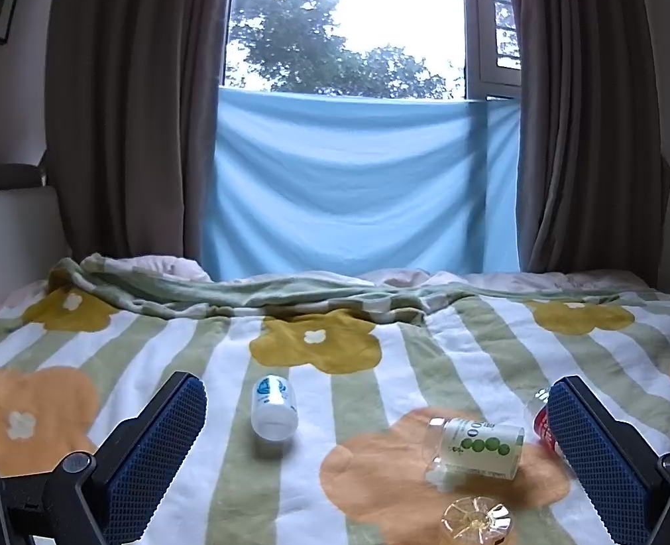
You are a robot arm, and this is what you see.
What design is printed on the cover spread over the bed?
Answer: It has green and white stripes with large orange and mustard-yellow flowers.
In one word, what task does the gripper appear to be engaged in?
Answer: Grasping
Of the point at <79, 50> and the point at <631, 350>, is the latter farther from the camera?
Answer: nope
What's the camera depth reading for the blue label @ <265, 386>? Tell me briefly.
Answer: Its depth is about 52.0 cm.
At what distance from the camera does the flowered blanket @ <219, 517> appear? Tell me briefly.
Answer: Roughly 34.9 cm.
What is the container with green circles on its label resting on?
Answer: It is resting on the bed cover, over a printed orange flower.
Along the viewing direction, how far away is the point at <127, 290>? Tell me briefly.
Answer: The point at <127, 290> sits about 83.5 cm away.
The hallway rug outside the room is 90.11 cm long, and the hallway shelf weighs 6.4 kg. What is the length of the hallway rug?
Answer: 90.11 cm
